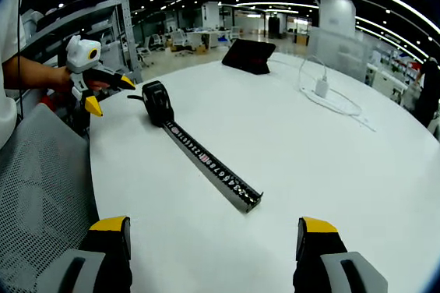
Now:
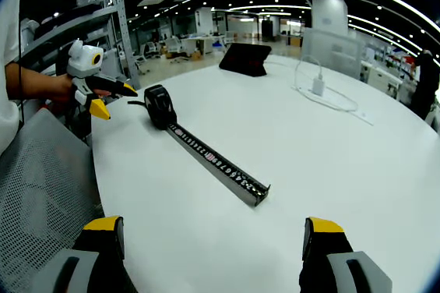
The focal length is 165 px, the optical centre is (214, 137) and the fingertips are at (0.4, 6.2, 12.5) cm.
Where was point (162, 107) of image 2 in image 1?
[159, 105]
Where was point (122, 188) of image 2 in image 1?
[116, 186]
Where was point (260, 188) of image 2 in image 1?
[253, 195]
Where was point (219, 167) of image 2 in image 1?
[212, 169]
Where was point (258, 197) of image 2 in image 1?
[250, 204]
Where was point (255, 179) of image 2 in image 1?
[248, 185]
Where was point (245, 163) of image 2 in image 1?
[240, 166]
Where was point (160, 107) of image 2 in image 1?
[156, 104]
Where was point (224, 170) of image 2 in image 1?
[218, 173]
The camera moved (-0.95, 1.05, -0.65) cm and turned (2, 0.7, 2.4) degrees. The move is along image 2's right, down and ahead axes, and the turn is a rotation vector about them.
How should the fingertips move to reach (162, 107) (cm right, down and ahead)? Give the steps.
Match in image 1: (159, 105)
Lens distortion: small
Corrected for the turn = (159, 105) rotated by (-2, -0.7, -2.4) degrees = (156, 113)
Shift in x = 156 - 162 = -6 px, too small to triangulate
Depth ≈ 31.5 cm
Right of the camera ≈ -10.4 cm
Down from the camera ≈ -6.0 cm
Offset = (right, down, depth) - fingertips = (-10.4, -6.0, 31.5) - (0.4, 6.2, 12.5) = (-10.8, -12.2, 19.0) cm
Between the fingers? no
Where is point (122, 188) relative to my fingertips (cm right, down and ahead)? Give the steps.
Match in image 1: (116, 186)
Lens distortion: too large to triangulate
Depth ≈ 21.7 cm
Right of the camera ≈ -14.0 cm
Down from the camera ≈ 7.7 cm
Offset = (right, down, depth) - fingertips = (-14.0, 7.7, 21.7) - (0.4, 6.2, 12.5) = (-14.4, 1.5, 9.2) cm
Between the fingers? no
